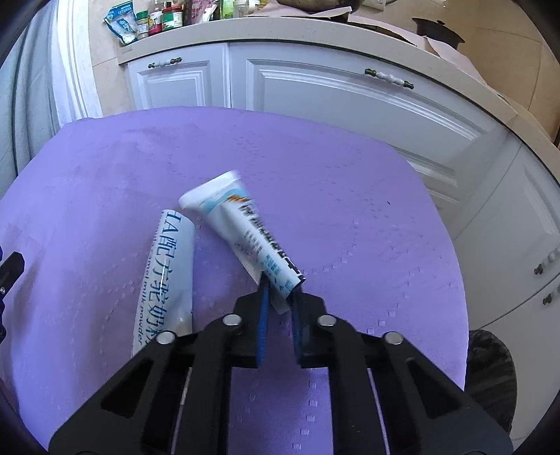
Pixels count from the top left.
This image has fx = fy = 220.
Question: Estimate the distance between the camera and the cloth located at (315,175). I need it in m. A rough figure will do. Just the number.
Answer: 0.20

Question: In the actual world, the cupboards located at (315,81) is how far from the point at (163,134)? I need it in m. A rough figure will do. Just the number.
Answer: 0.38

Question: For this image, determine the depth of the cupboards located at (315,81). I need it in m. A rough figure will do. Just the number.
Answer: 0.43

